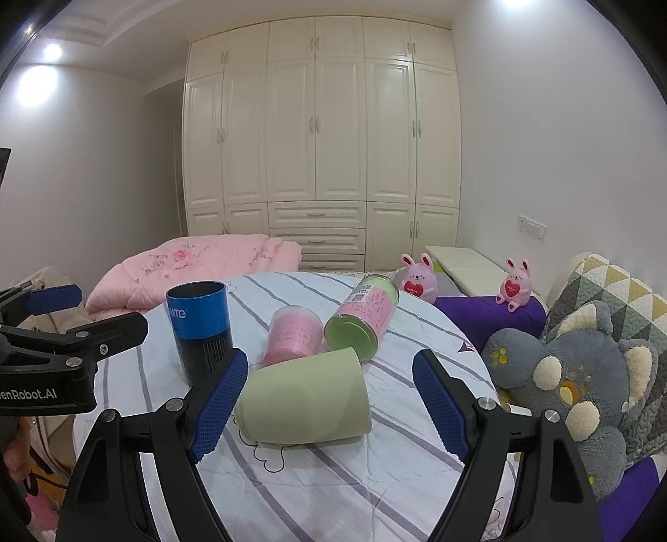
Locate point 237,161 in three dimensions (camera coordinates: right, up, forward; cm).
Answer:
(-74.1, 101.2, 181.8)

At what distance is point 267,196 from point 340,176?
0.60m

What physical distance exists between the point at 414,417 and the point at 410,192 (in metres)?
1.96

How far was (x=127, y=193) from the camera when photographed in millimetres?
1988

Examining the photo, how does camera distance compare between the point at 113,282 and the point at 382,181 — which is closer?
the point at 113,282

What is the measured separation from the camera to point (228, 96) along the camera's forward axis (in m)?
1.57

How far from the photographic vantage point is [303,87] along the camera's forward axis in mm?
1553

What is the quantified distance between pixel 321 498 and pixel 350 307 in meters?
0.20

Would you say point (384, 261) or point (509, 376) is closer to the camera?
point (509, 376)

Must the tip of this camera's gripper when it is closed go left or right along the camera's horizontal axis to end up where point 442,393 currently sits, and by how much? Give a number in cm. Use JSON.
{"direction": "right", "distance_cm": 3.9}

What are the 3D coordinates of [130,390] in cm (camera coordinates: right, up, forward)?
(-23.7, -12.5, 21.9)

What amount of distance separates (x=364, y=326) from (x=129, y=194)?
9.787ft

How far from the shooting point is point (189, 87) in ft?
4.95

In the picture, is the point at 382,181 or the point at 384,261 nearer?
the point at 382,181

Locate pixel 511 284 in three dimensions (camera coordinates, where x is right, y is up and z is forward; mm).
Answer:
(569, 3, 659)

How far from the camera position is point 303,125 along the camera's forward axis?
1694 mm

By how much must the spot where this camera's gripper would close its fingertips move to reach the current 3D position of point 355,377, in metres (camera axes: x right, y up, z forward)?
(0.018, -0.029, 0.047)

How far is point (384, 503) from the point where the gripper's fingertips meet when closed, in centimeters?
12.9

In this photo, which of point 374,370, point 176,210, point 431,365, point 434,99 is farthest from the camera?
point 176,210

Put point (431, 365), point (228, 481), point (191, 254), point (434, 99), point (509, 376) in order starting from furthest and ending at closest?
point (434, 99) > point (191, 254) > point (509, 376) > point (228, 481) > point (431, 365)

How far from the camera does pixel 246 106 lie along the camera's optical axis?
5.310ft

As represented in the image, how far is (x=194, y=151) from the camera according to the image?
69.86 inches

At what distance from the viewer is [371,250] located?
207.6 cm

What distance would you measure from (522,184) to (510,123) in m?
0.39

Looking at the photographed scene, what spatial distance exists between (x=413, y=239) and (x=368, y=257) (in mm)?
407

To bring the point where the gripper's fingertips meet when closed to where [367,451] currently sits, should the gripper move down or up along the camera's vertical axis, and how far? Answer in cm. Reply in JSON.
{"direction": "down", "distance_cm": 10.2}

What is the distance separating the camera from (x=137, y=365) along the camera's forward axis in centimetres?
26.0
